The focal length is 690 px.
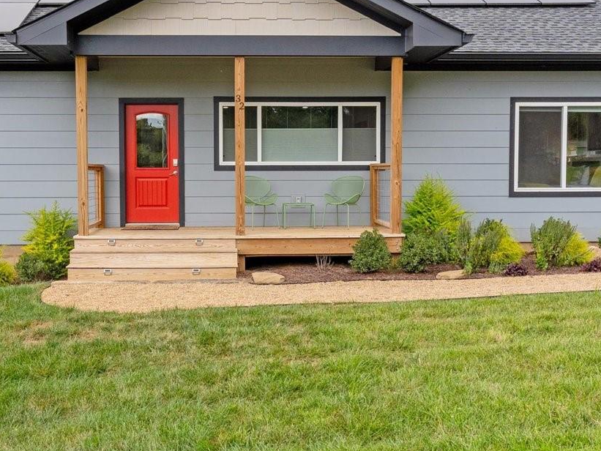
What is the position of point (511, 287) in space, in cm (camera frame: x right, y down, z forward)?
(225, 67, 773)

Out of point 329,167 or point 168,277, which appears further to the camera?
point 329,167

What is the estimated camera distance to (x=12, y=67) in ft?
32.1

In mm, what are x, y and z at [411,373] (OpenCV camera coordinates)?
(721, 990, 4721)

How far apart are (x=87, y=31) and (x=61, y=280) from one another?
327cm

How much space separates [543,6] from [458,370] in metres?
9.15

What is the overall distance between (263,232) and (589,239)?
5126 mm

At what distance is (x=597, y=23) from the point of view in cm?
1136

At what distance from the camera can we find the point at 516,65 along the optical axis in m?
10.5

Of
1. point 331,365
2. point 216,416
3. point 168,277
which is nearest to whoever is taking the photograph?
point 216,416

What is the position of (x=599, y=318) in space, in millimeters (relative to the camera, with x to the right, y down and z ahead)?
(2480, 780, 6049)

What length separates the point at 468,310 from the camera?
654cm

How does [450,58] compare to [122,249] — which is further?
[450,58]

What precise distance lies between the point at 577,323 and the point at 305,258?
175 inches

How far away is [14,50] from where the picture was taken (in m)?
9.59

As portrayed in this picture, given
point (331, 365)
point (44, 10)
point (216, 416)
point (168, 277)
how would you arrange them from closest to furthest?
point (216, 416) → point (331, 365) → point (168, 277) → point (44, 10)

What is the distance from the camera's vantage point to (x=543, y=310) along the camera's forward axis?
6.39m

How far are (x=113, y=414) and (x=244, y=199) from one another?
5.35m

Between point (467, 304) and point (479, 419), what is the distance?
10.0 feet

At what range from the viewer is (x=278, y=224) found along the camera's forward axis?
10.5 metres

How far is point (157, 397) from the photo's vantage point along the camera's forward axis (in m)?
4.53

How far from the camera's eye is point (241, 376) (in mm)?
4867

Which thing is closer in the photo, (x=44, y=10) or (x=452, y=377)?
(x=452, y=377)
